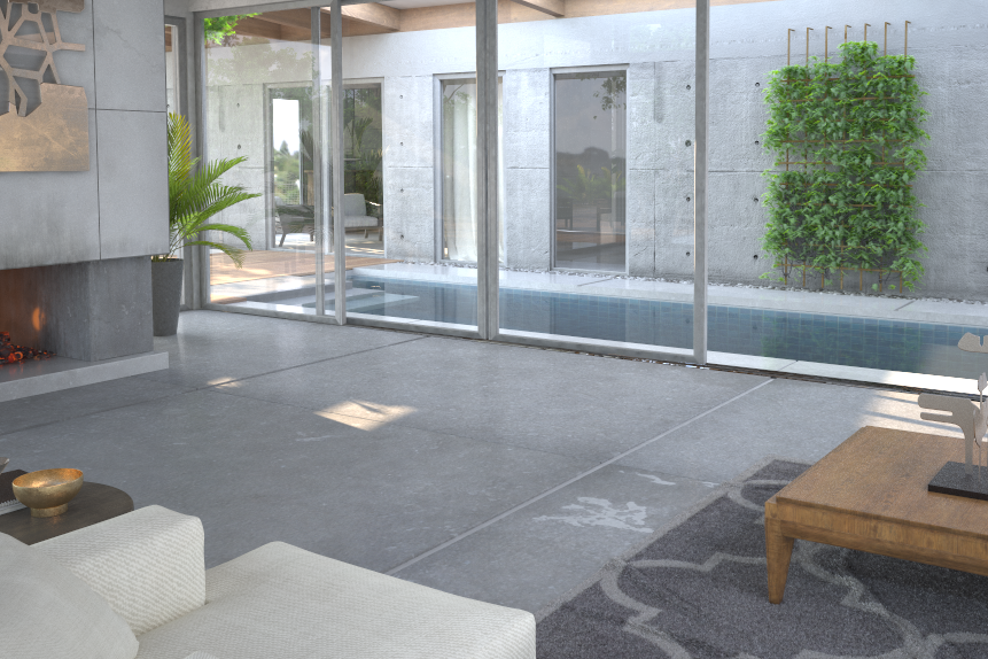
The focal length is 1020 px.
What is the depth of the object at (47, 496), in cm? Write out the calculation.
Edges: (12, 483), (83, 483)
Real span ≈ 19.4 cm
Span in pixels = 83 - 12 = 71 px
Depth = focal length * real span / span in pixels = 1020 * 19.4 / 71 = 278.7 cm
